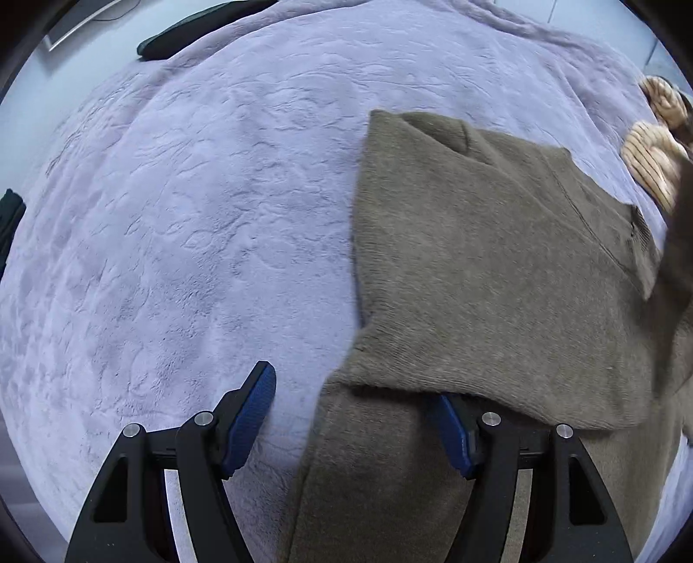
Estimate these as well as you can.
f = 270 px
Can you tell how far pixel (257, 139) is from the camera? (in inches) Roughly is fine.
6

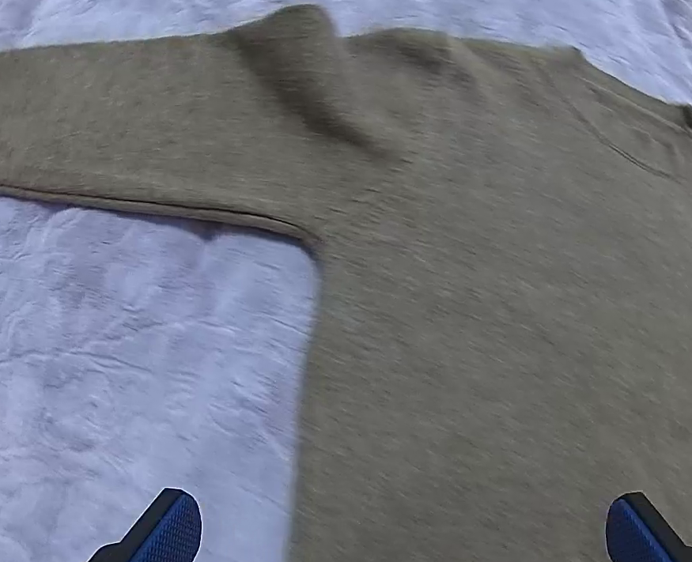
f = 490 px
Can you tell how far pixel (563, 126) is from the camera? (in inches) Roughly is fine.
11

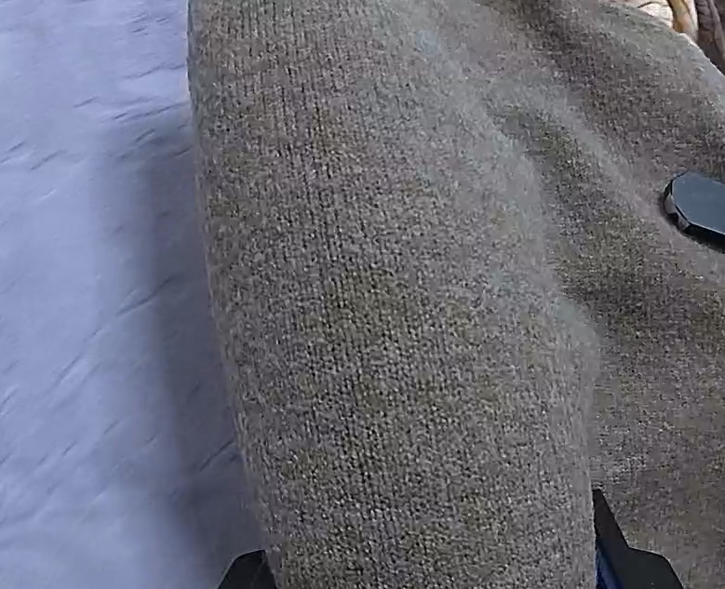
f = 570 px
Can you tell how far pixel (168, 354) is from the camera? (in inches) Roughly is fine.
8

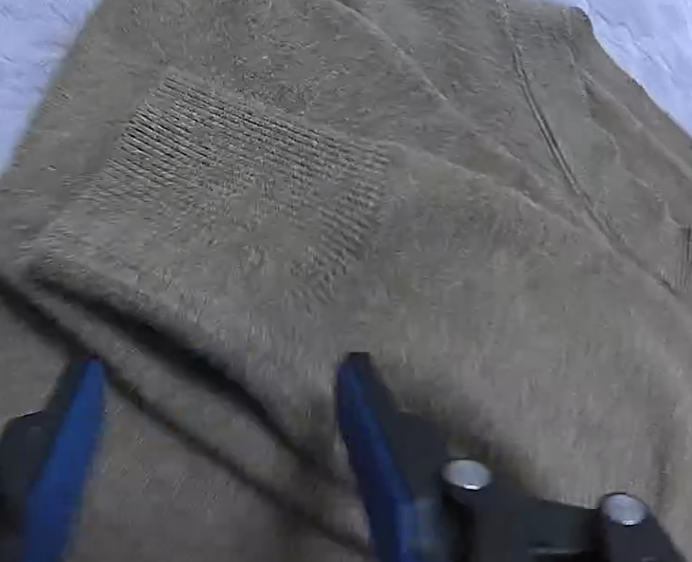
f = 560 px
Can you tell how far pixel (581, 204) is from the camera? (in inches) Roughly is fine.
8

